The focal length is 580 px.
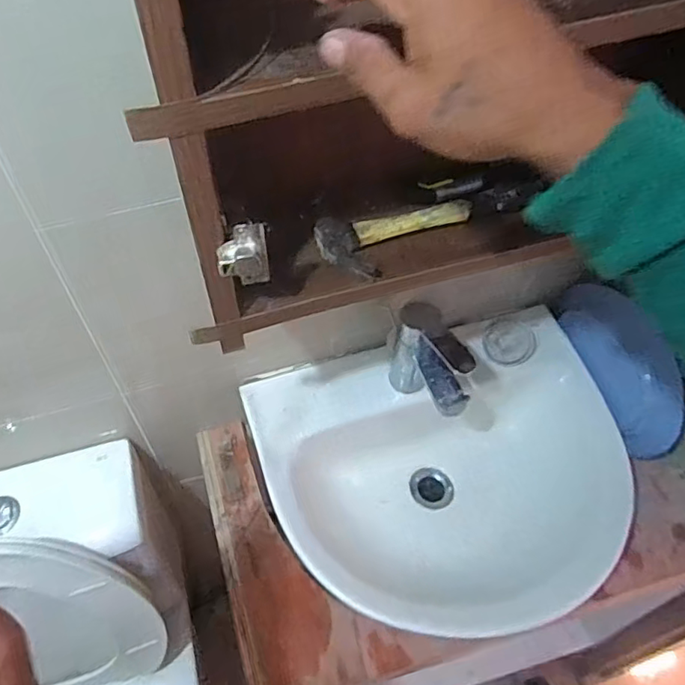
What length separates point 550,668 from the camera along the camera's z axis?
124.5cm

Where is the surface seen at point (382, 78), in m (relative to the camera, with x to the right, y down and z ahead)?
(0.019, -0.133, 0.288)

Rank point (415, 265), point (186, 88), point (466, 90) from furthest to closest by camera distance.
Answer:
point (415, 265) > point (186, 88) > point (466, 90)

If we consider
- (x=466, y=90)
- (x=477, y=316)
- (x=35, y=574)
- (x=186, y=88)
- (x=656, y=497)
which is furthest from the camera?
(x=477, y=316)

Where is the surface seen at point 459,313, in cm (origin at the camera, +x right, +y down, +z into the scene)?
(17.4, -4.6, 90.2)

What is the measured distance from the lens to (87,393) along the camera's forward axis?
38.20 inches

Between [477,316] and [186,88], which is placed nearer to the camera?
[186,88]

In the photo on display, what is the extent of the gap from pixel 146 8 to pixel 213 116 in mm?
71

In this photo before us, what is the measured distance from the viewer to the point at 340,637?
27.98 inches

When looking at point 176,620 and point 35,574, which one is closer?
point 35,574

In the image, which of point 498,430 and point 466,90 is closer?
point 466,90

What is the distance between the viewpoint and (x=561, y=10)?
1.368 feet

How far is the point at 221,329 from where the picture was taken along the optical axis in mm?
503

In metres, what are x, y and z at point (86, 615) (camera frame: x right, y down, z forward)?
(-0.459, 0.488, 1.008)

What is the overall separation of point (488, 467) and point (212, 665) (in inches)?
32.30

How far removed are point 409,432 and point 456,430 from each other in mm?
67

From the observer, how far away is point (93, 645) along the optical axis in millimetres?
993

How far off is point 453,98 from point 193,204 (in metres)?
0.202

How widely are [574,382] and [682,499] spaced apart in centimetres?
18.5

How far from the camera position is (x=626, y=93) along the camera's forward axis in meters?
0.262

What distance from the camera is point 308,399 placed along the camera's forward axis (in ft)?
2.712

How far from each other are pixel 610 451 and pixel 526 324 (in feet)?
0.648

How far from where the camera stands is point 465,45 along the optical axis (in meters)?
0.252
